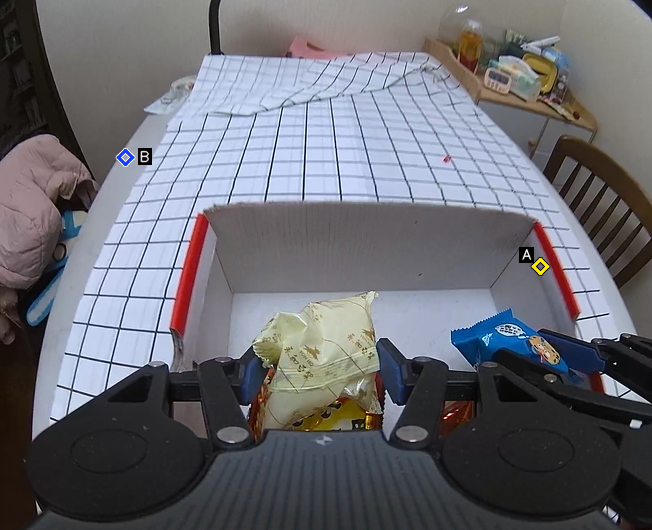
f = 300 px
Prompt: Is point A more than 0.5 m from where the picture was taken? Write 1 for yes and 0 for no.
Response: 0

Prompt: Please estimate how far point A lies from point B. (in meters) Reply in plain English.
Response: About 0.624 m apart.

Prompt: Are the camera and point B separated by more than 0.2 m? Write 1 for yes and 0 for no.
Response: 1

